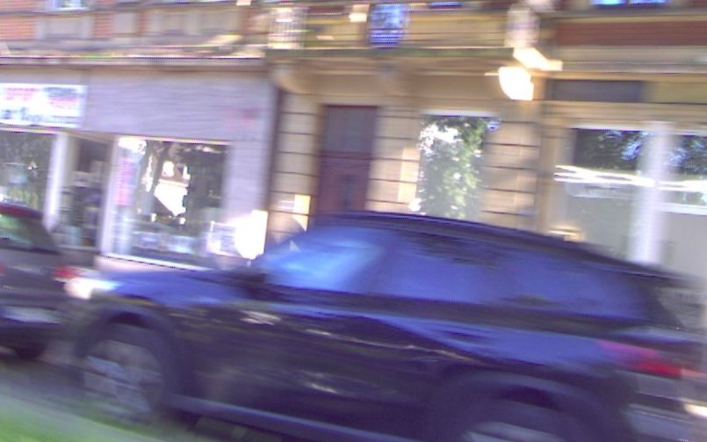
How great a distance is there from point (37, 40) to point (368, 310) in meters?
15.0

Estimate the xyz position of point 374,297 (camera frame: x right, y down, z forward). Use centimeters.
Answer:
(12, 44, 516)

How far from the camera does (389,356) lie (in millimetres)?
5006

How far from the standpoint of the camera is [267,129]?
14.9 m

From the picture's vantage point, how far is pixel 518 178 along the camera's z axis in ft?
42.6

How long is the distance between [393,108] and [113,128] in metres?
5.86

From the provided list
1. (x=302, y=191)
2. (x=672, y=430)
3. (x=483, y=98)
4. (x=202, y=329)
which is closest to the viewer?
(x=672, y=430)

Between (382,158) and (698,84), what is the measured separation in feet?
15.2

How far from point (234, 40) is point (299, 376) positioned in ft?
36.3

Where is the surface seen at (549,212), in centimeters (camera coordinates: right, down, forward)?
(283, -12, 1290)

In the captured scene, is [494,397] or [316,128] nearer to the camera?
[494,397]

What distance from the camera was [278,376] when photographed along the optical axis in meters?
5.24

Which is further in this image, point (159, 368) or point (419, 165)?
point (419, 165)

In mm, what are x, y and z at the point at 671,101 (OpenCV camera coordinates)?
(4340, -1574, 12313)

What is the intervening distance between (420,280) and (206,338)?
4.70ft

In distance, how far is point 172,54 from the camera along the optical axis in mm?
15886

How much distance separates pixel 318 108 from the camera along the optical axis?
14.7m

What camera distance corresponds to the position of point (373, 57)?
13.1 metres

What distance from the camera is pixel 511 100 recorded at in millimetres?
13070

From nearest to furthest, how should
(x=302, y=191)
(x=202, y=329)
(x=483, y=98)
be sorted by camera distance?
(x=202, y=329)
(x=483, y=98)
(x=302, y=191)

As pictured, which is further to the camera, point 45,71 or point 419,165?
point 45,71

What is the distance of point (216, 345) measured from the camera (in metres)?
5.48

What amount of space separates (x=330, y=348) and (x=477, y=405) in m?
0.90
